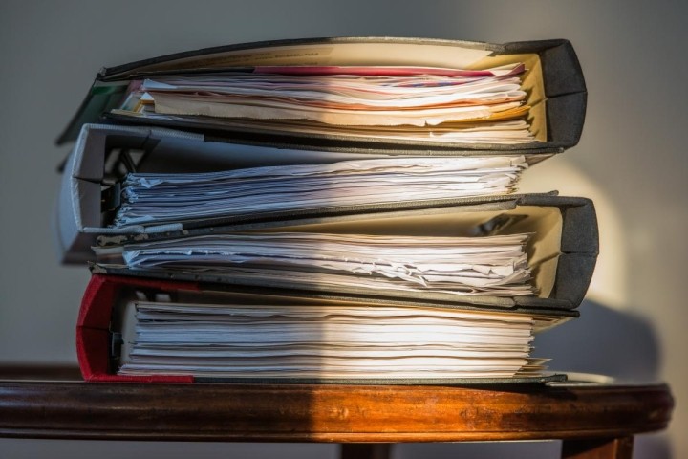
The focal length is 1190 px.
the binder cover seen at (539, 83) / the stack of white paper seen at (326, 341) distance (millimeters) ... 202
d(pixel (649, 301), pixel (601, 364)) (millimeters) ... 63
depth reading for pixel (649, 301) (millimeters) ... 944
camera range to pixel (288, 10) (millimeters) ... 935
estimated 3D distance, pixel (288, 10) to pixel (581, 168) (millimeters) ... 265
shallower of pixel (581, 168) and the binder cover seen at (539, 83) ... binder cover seen at (539, 83)
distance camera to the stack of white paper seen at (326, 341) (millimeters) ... 627
